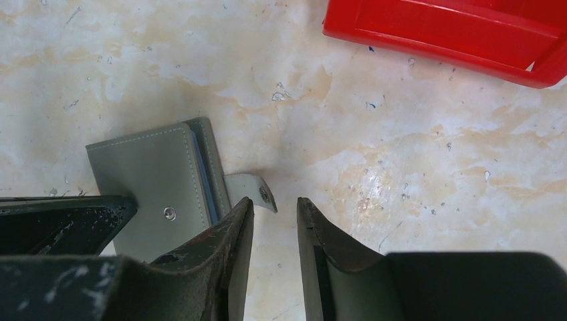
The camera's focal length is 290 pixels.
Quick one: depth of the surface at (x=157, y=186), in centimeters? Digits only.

17.7

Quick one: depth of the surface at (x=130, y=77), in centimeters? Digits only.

18.9

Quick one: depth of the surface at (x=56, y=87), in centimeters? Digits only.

19.3

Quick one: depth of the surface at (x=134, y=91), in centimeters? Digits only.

19.0

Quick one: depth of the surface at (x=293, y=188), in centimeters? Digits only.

18.9

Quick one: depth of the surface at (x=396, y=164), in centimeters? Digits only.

18.3

